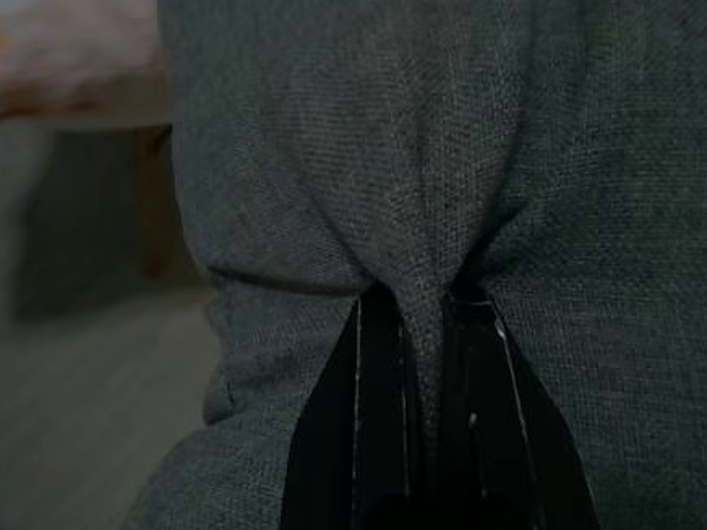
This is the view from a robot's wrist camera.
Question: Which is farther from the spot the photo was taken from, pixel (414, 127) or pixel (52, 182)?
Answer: pixel (52, 182)

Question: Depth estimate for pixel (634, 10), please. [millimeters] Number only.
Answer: 115

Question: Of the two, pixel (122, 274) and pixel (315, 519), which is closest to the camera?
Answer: pixel (315, 519)

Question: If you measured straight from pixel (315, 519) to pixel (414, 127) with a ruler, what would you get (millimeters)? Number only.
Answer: 55

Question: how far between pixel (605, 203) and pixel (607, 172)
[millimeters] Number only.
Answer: 5

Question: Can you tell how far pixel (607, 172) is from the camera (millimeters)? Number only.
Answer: 103

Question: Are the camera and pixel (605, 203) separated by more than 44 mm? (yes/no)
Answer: yes

